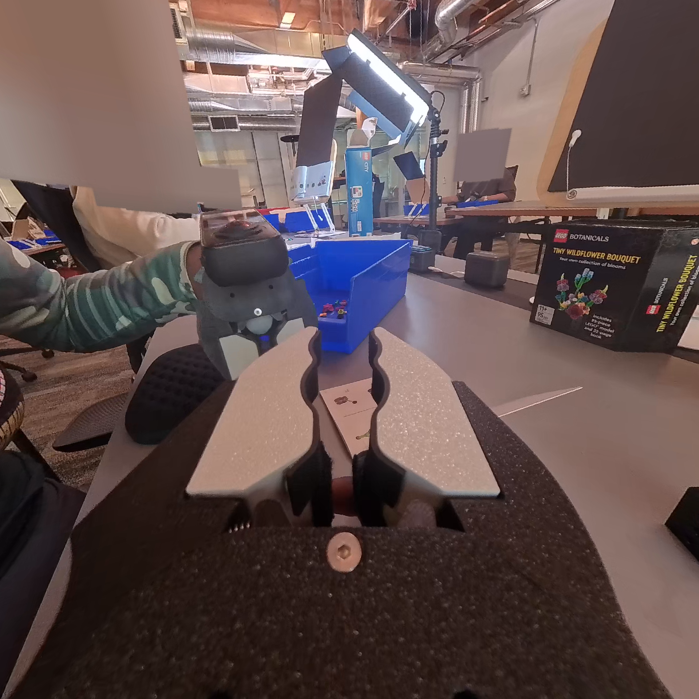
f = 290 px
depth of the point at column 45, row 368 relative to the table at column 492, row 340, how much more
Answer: approx. 1720 millimeters
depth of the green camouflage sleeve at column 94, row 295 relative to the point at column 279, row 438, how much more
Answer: approx. 248 millimeters
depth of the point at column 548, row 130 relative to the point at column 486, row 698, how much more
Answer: approx. 3995 millimeters
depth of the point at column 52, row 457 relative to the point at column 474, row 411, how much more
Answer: approx. 1214 millimeters
